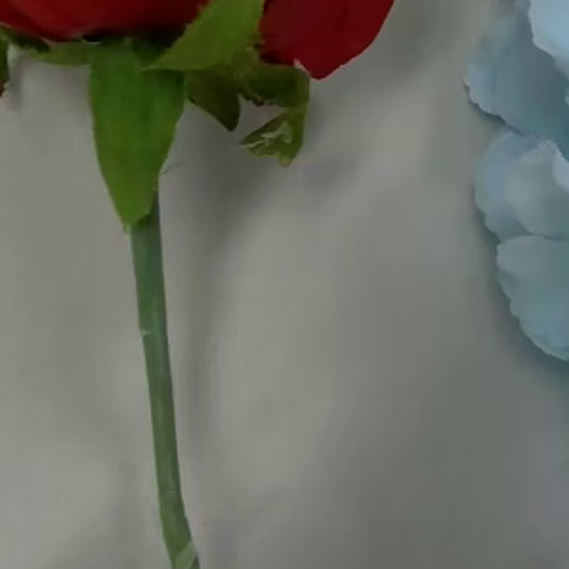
**Question:** Would you say the broad leaf @ <134, 121> or the stem @ <147, 241> is farther from the camera?
**Answer:** stem

**Question:** how far the stem @ <147, 241> from the broad leaf @ <134, 121>
[m]
**Answer:** 0.037

**Question:** Find the true width of the broad leaf @ <134, 121>. [m]
**Answer:** 0.013

